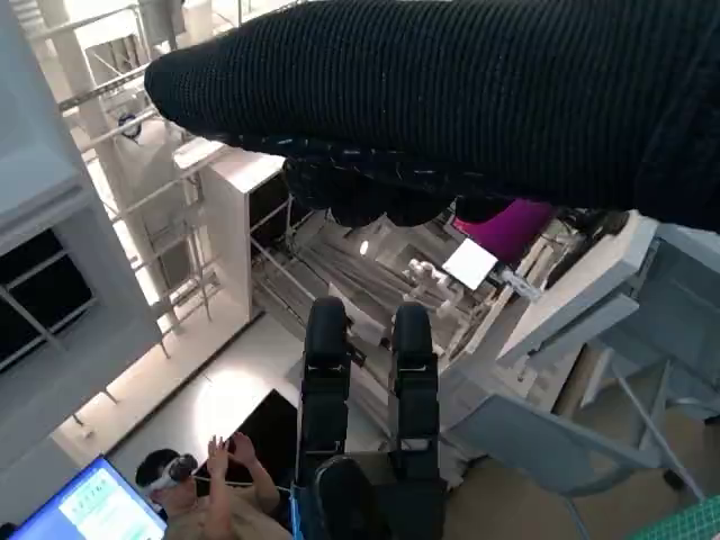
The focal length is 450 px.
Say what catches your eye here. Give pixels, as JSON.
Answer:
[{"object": "headset", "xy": [180, 468]}]

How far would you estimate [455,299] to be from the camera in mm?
3616
